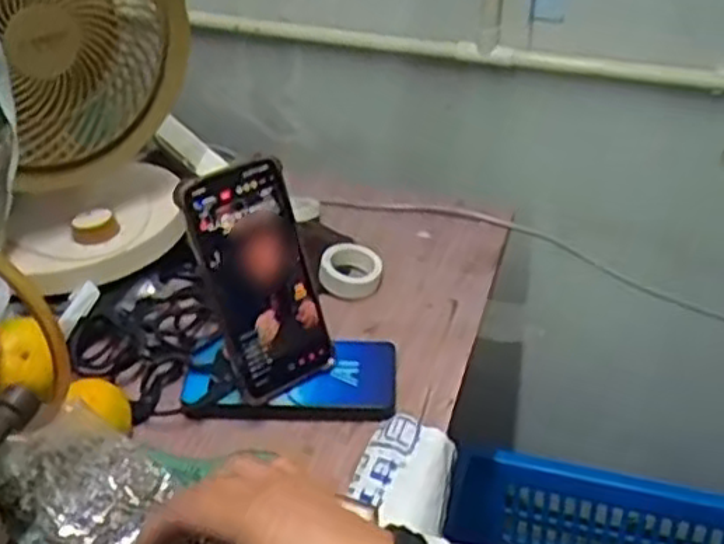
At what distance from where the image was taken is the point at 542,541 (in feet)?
3.541

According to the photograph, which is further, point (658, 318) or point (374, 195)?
point (658, 318)

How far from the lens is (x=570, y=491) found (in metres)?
1.023

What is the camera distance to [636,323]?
1099 millimetres

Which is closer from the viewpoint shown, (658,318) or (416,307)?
(416,307)

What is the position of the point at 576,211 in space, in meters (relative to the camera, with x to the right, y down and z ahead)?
(0.277, -0.079, 1.088)

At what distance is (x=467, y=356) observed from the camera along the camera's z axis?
672 millimetres

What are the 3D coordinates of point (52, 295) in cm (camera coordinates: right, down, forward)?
(-25.7, 1.9, 69.2)

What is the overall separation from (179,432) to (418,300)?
240mm

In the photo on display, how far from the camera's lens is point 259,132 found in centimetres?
115.8

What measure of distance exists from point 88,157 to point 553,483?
67.6 cm

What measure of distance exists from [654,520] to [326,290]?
21.11 inches

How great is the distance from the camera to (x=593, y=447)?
1332mm

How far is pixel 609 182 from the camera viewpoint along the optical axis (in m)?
1.038

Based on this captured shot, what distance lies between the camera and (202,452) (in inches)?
24.27

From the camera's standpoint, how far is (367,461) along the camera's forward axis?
0.590 meters

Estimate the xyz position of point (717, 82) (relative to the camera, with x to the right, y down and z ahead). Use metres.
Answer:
(0.394, -0.210, 0.933)

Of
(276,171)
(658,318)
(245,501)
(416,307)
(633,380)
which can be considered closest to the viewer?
(245,501)

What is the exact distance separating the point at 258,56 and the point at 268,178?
19.69 inches

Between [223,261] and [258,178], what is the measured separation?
6.3 cm

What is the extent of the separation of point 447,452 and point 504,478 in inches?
18.67

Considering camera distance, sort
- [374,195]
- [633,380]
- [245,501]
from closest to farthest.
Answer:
[245,501], [374,195], [633,380]

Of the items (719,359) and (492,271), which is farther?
(719,359)
